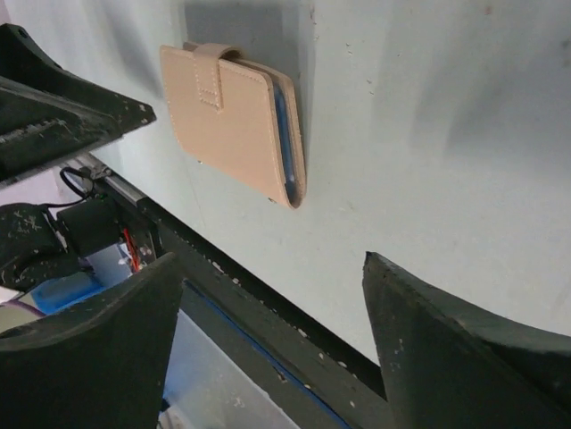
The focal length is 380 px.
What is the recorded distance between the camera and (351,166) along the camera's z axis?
189 millimetres

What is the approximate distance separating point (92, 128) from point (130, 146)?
0.173 meters

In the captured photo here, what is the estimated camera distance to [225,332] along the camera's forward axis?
1.237 ft

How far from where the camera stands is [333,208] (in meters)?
0.209

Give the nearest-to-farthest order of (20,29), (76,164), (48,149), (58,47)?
(48,149) < (20,29) < (58,47) < (76,164)

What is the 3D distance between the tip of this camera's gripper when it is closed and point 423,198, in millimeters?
71

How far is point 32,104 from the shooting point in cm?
20.5

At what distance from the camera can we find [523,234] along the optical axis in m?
0.143

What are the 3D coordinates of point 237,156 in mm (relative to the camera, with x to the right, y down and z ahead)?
(-27, -33, 220)

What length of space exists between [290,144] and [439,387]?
0.142 meters

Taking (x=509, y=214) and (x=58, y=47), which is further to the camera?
(x=58, y=47)

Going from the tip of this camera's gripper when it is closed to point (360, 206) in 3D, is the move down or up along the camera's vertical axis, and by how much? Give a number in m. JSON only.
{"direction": "up", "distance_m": 0.022}

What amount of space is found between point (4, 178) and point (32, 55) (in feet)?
0.378

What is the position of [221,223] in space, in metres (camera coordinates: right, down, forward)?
(-0.051, 0.007, 0.306)

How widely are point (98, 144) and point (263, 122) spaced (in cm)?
10.1

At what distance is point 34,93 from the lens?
202mm

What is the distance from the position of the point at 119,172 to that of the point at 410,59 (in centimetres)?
37.3

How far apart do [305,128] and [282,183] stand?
0.031 metres

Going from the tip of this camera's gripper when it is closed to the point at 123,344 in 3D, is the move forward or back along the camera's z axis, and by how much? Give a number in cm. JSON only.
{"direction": "back", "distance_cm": 5.9}

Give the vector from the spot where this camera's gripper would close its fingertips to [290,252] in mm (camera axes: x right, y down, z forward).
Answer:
(8, 7, 104)

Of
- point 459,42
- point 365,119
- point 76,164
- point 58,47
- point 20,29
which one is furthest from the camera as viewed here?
point 76,164

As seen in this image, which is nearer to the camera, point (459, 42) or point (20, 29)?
point (459, 42)

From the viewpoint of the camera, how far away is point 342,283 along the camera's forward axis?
0.228 m

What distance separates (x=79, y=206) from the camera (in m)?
0.442

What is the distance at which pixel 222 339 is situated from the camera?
390mm

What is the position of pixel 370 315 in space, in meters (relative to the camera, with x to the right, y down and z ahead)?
(0.031, 0.037, 0.142)

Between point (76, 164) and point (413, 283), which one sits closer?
point (413, 283)
